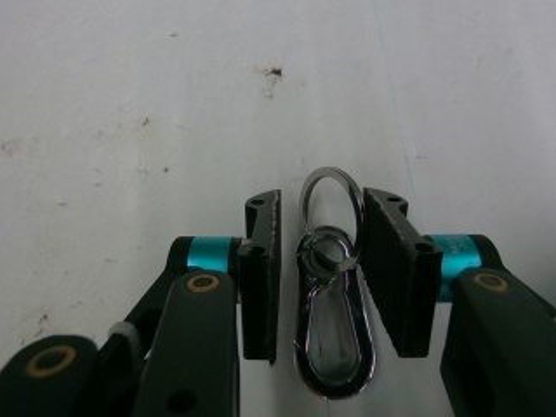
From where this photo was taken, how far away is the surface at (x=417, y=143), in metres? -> 0.125 metres or so.
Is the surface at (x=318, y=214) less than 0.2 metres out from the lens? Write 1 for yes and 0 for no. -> 1
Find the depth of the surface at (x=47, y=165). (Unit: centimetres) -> Approximately 13.8 centimetres.
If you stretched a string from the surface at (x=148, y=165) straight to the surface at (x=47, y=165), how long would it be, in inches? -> Straight line: 1.5 inches.
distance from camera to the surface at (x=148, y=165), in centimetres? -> Roughly 13.4 centimetres from the viewpoint.
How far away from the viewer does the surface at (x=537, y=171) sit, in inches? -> 4.7 inches.
